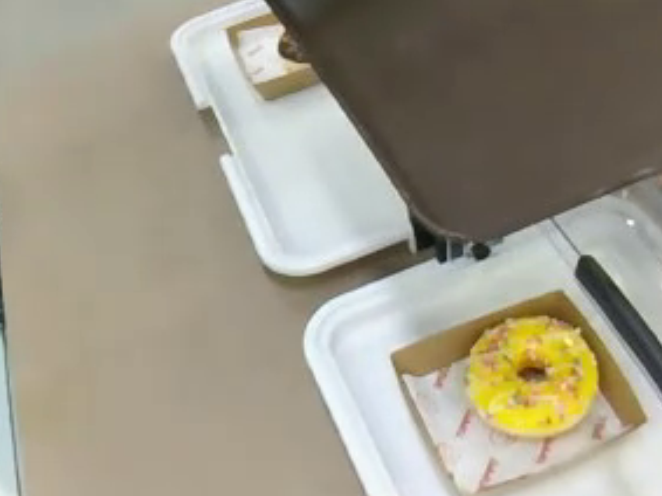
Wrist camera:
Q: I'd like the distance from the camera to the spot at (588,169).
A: Somewhere near 46.1 centimetres.
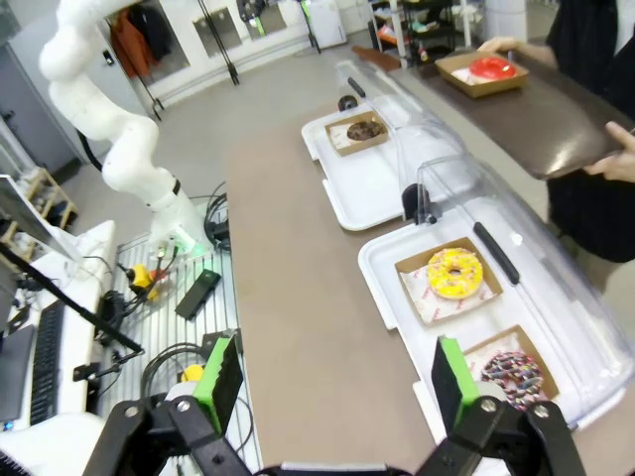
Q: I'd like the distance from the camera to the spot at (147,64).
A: Somewhere near 320.4 centimetres.
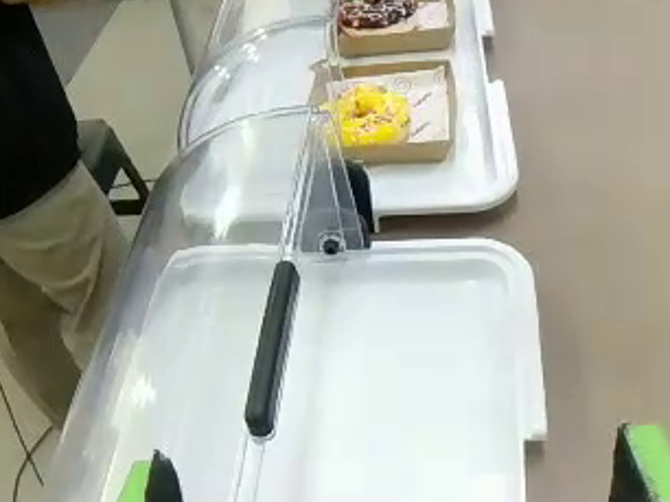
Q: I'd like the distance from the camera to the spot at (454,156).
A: Somewhere near 71.7 centimetres.
